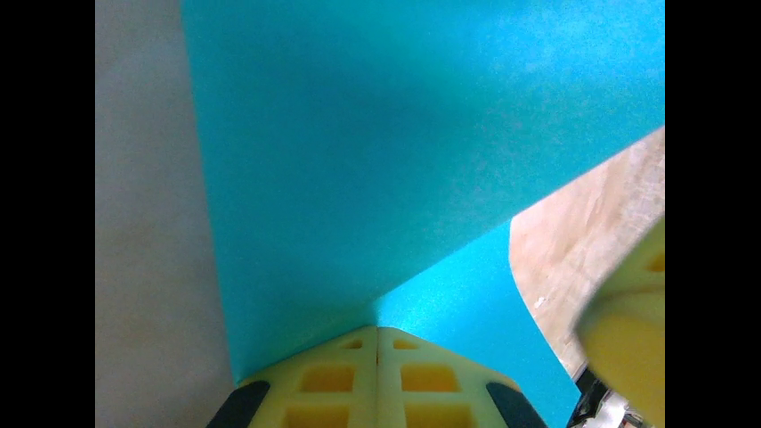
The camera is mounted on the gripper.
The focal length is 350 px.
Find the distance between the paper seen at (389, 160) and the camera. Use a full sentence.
The camera sees the paper seen at (389, 160) at a depth of 7.7 cm.
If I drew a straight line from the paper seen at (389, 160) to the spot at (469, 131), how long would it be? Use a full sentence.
The estimated distance from the spot at (469, 131) to the paper seen at (389, 160) is 2.8 cm.
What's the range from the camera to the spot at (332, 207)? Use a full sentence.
The distance between the lens and the spot at (332, 207) is 7.1 cm.
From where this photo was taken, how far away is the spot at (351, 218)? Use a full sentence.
Looking through the camera, the spot at (351, 218) is about 7.5 cm away.
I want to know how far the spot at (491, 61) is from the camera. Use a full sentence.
The camera sees the spot at (491, 61) at a depth of 8.9 cm.
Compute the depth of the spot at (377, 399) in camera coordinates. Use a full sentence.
The spot at (377, 399) appears at a camera distance of 5.9 cm.
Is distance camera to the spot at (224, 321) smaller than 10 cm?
Yes.
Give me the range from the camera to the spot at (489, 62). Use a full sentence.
The spot at (489, 62) lies at roughly 8.9 cm from the camera.
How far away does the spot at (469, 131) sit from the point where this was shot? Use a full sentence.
In camera coordinates, the spot at (469, 131) has a depth of 9.2 cm.
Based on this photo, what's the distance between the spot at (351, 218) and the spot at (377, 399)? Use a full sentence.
From the spot at (351, 218) to the spot at (377, 399) it is 3.5 cm.
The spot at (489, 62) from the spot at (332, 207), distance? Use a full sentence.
The actual distance between the spot at (489, 62) and the spot at (332, 207) is close to 5.6 cm.
